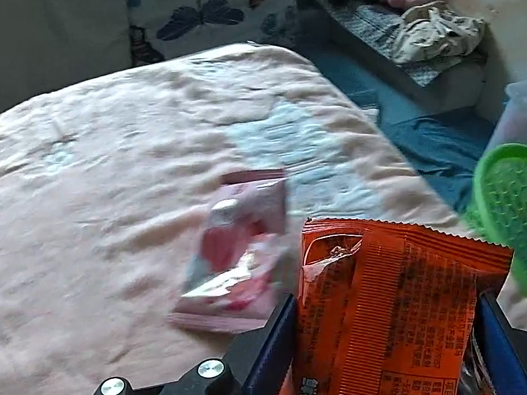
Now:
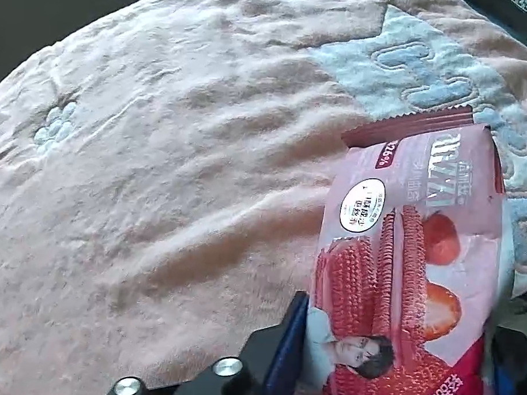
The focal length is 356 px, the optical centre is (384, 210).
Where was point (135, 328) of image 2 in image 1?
[119, 267]
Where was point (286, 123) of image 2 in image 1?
[206, 170]
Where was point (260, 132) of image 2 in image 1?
[192, 174]
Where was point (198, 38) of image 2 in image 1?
[158, 112]
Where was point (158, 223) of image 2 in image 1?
[135, 216]
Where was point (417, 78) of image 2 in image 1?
[286, 147]
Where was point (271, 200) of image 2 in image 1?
[195, 209]
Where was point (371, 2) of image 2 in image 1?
[268, 94]
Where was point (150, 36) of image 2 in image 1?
[126, 104]
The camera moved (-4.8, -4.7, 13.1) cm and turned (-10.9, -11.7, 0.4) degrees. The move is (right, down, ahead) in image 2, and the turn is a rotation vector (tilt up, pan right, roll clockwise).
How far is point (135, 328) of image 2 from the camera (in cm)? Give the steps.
In image 1: (119, 267)
Lens distortion: too large to triangulate
Estimated depth ≈ 11.0 cm
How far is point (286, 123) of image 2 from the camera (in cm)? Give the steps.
In image 1: (206, 170)
Lens distortion: too large to triangulate
Estimated depth ≈ 16.8 cm
